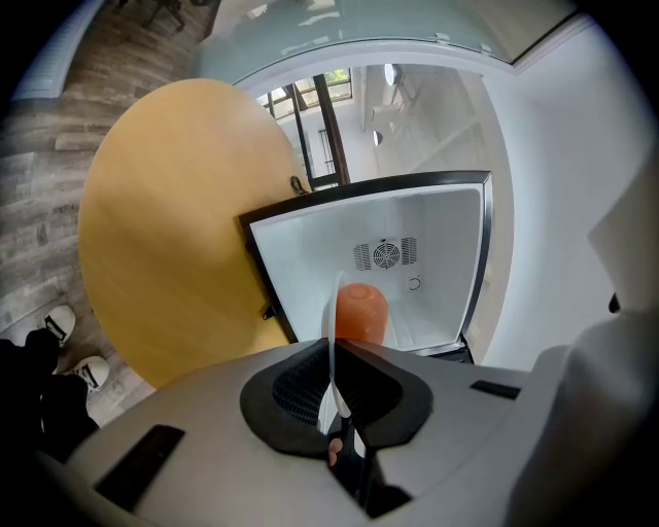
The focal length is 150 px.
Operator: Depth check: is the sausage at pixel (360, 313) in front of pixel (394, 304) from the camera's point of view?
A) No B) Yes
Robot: B
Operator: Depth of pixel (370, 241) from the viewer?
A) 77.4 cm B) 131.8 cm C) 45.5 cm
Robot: C
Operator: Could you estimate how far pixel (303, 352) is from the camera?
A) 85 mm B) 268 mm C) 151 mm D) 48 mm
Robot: A
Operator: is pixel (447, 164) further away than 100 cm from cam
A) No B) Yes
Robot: B
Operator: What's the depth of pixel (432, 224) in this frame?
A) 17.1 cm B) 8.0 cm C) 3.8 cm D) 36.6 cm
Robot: D
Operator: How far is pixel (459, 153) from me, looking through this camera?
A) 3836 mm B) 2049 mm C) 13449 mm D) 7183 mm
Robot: B
